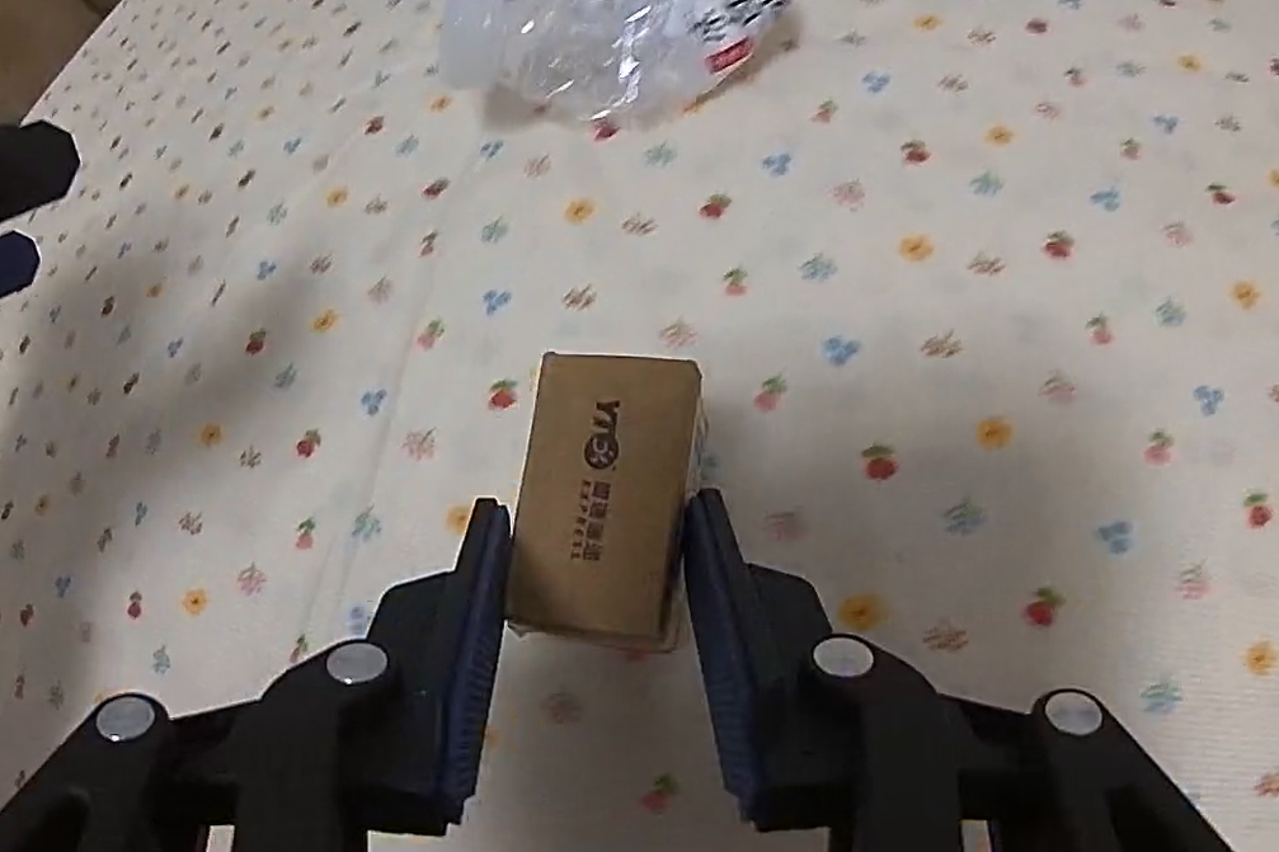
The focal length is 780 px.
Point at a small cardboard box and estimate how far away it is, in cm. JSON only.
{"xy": [607, 498], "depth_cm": 11.4}
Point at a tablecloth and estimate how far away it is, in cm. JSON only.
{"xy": [1034, 78], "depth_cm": 19.5}
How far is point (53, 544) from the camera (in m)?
0.20
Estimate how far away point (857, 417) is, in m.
0.16
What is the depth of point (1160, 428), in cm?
13.5
